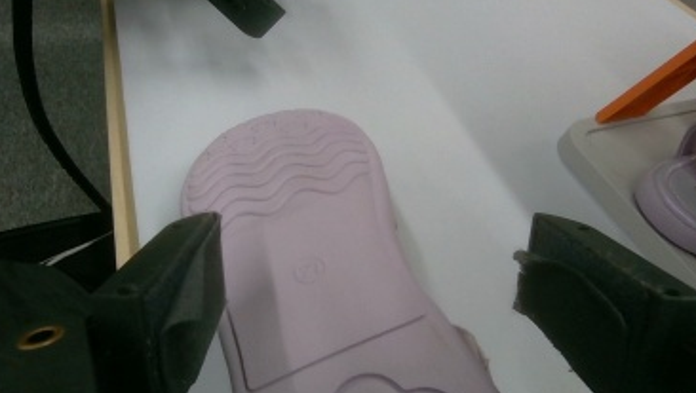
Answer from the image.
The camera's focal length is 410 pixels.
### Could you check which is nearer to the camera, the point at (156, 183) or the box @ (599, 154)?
point at (156, 183)

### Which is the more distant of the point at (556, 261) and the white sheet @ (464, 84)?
white sheet @ (464, 84)

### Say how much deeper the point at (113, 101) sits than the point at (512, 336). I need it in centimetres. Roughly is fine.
4

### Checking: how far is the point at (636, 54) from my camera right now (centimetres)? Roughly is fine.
34

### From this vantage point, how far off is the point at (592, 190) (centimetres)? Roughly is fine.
23

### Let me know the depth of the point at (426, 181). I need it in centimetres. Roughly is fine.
21

